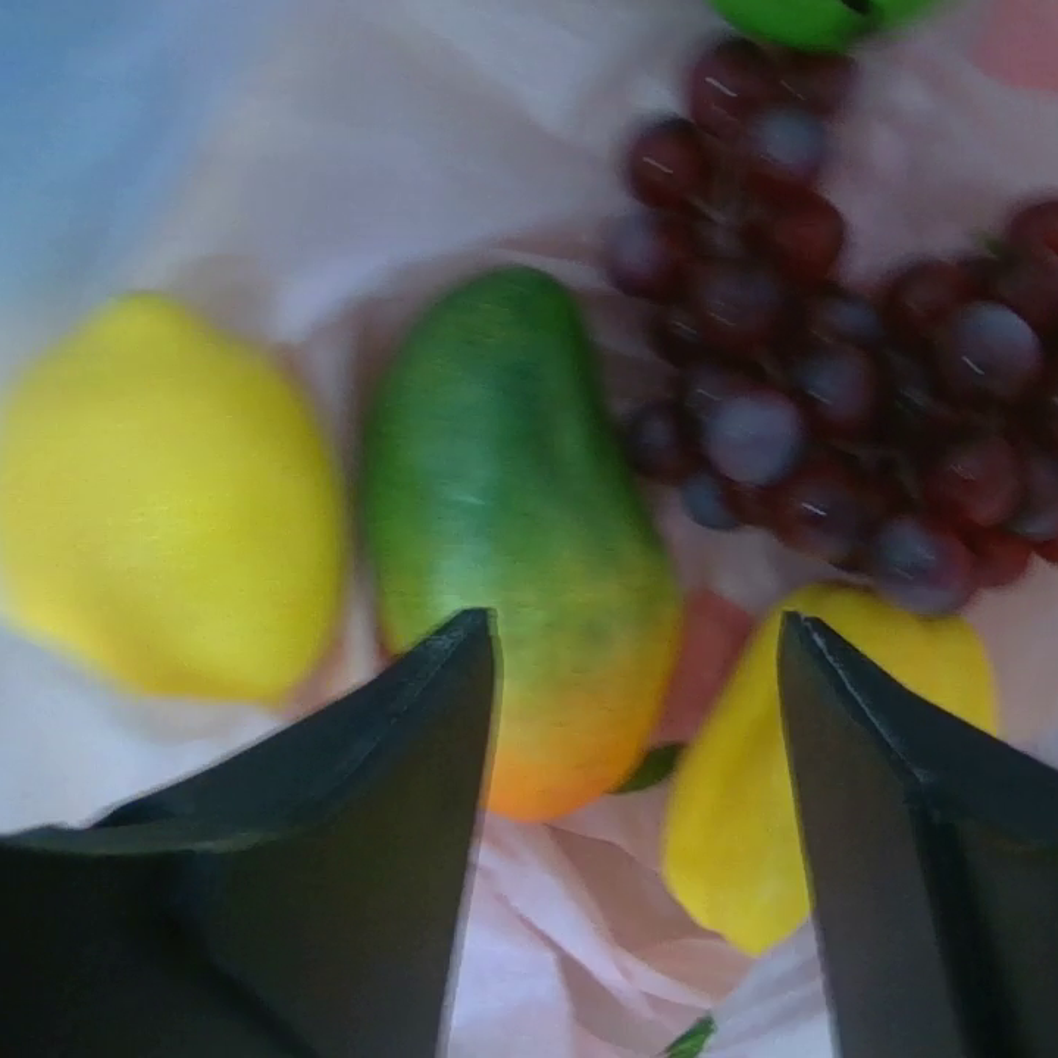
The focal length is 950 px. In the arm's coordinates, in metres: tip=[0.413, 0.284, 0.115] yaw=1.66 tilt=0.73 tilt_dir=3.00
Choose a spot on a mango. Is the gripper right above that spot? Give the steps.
Mango: pixel (512, 529)
Spot straight below the gripper: (598, 570)
Error right in the image: about -0.017 m
Error up in the image: about 0.010 m
Image right, in the arm's axes = (cos(yaw), sin(yaw)) = (cos(1.66), sin(1.66)) = (-0.089, 0.996)
Image up, in the arm's axes = (-sin(yaw), cos(yaw)) = (-0.996, -0.089)
Move = error right * image right + error up * image up = -0.017 * (-0.089, 0.996) + 0.010 * (-0.996, -0.089) = (-0.008, -0.018) m
Goal = tip + move = (0.413, 0.284) + (-0.008, -0.018) = (0.405, 0.266) m
Distance to move = sqrt((-0.008)^2 + (-0.018)^2) = 0.01970 m
Lined up (within 0.02 m)? 0.01970 < 0.02, so yes
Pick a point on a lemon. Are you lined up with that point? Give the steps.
Lemon: pixel (168, 495)
Spot straight below the gripper: (598, 570)
Error right in the image: about -0.082 m
Error up in the image: about 0.018 m
Image right, in the arm's axes = (cos(yaw), sin(yaw)) = (cos(1.66), sin(1.66)) = (-0.089, 0.996)
Image up, in the arm's axes = (-sin(yaw), cos(yaw)) = (-0.996, -0.089)
Move = error right * image right + error up * image up = -0.082 * (-0.089, 0.996) + 0.018 * (-0.996, -0.089) = (-0.011, -0.083) m
Goal = tip + move = (0.413, 0.284) + (-0.011, -0.083) = (0.402, 0.201) m
Distance to move = sqrt((-0.011)^2 + (-0.083)^2) = 0.084 m
Lined up (within 0.02 m)? 0.084 >= 0.02, so no
